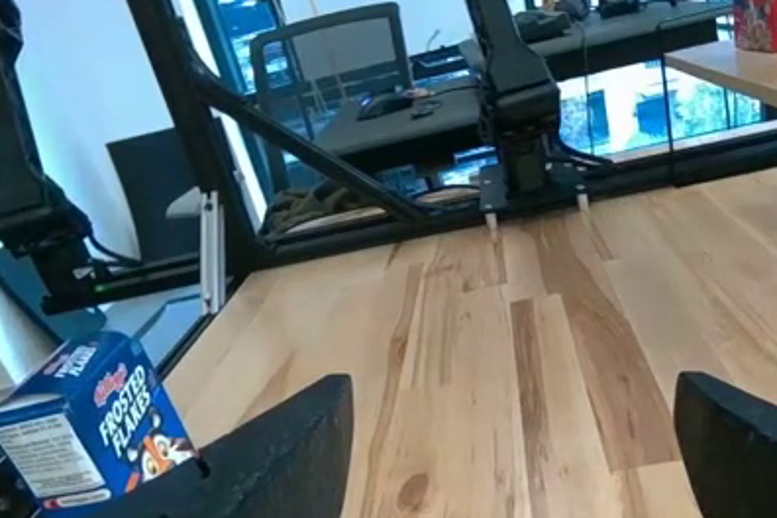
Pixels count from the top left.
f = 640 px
<question>Quick one: lateral offset from the jaws to the blue cereal box at [85, 426]?
A) 18.7 centimetres to the left B) 18.7 centimetres to the right</question>
<answer>A)</answer>
<question>I want to know how far the blue cereal box at [85, 426] is from the camera.
A) 20.3 centimetres B) 62.9 centimetres C) 29.6 centimetres D) 43.1 centimetres</question>
<answer>C)</answer>
